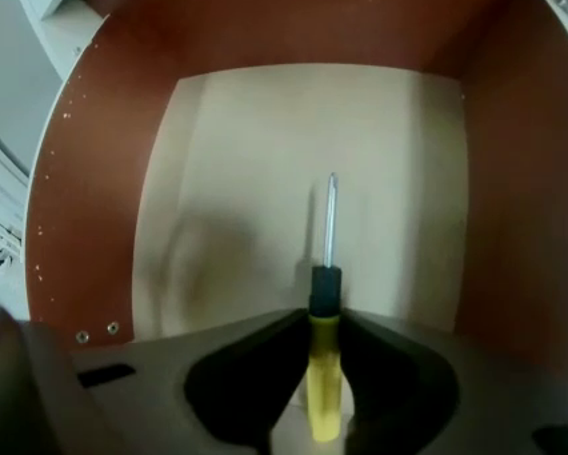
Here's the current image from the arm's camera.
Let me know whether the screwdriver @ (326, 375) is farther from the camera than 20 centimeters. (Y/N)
N.

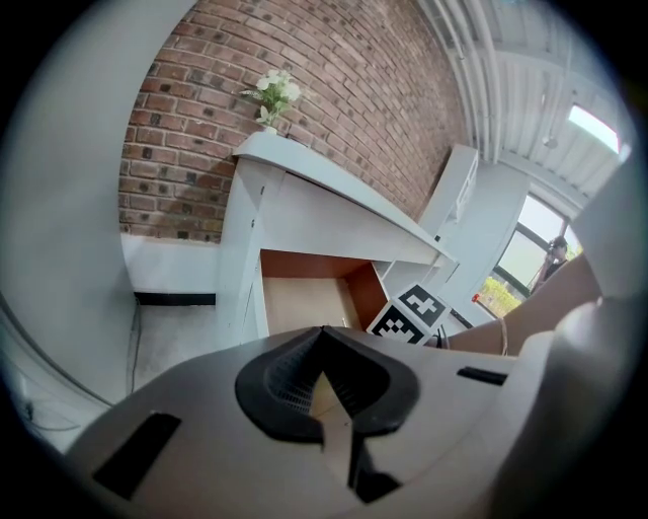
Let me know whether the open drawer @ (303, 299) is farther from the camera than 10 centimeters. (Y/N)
Y.

